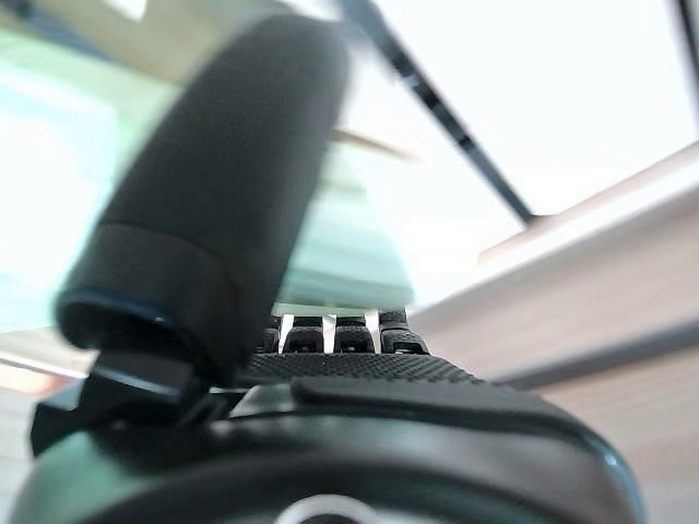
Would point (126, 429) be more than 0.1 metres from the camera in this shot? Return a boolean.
False
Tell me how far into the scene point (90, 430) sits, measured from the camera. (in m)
About 0.046 metres.
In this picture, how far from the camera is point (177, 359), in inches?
About 1.8 inches.
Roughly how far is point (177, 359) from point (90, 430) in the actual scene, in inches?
About 0.6 inches.
